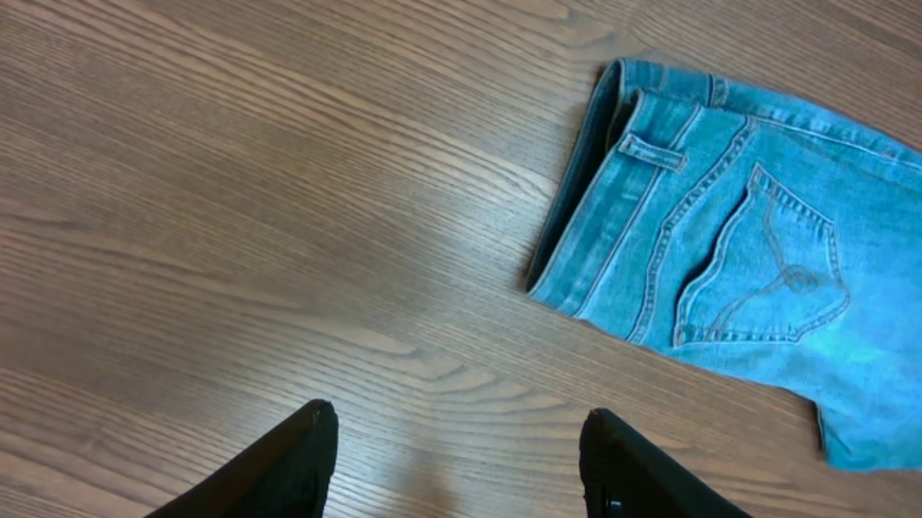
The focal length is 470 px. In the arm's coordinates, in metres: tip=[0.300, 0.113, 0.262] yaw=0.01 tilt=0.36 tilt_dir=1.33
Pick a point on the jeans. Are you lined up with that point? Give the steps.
Jeans: at (731, 243)
Going straight down, the gripper lands at: (428, 267)
Offset right in the picture ≈ 0.216 m
Offset up in the picture ≈ 0.023 m
Picture right, in the arm's axes = (cos(yaw), sin(yaw)) = (cos(0.01), sin(0.01)) = (1.000, 0.010)
Picture up, in the arm's axes = (-sin(yaw), cos(yaw)) = (-0.010, 1.000)
Move = offset right * picture right + offset up * picture up = 0.216 * (1.000, 0.010) + 0.023 * (-0.010, 1.000) = (0.216, 0.025) m
New position = tip + move = (0.300, 0.113) + (0.216, 0.025) = (0.516, 0.138) m
Length of the move = sqrt(0.216^2 + 0.025^2) = 0.217 m
Lined up (within 0.02 m)? 0.217 >= 0.02, so no
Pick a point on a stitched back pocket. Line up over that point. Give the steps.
Stitched back pocket: at (767, 294)
Going straight down, the gripper lands at: (428, 267)
Offset right in the picture ≈ 0.252 m
Offset up in the picture ≈ -0.016 m
Picture right, in the arm's axes = (cos(yaw), sin(yaw)) = (cos(0.01), sin(0.01)) = (1.000, 0.010)
Picture up, in the arm's axes = (-sin(yaw), cos(yaw)) = (-0.010, 1.000)
Move = offset right * picture right + offset up * picture up = 0.252 * (1.000, 0.010) + (-0.016) * (-0.010, 1.000) = (0.252, -0.013) m
New position = tip + move = (0.300, 0.113) + (0.252, -0.013) = (0.552, 0.100) m
Length of the move = sqrt(0.252^2 + (-0.013)^2) = 0.252 m
Lined up already (within 0.02 m)? 0.252 >= 0.02, so no
